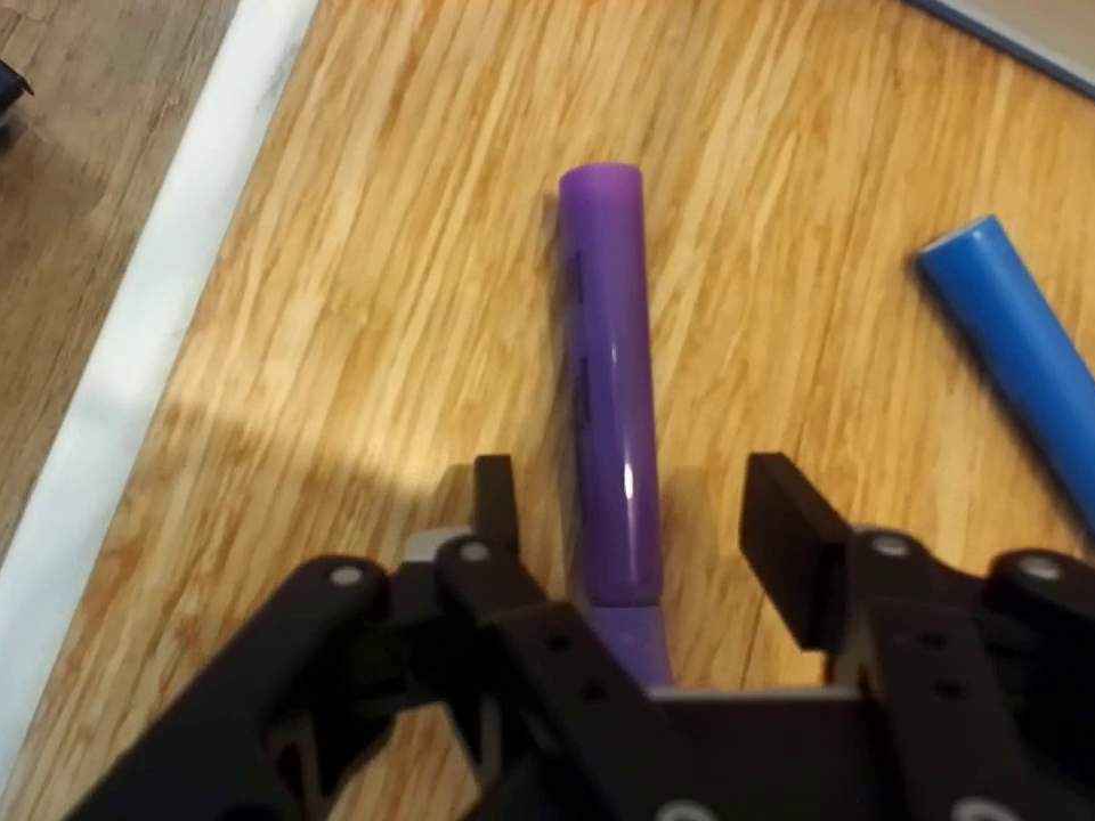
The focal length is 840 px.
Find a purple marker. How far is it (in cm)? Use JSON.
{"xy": [616, 388], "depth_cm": 17.3}
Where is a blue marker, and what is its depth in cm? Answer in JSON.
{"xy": [1055, 388], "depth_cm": 20.0}
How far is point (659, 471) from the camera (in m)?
0.190
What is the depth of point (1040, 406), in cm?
20.3
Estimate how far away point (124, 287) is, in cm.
17.9
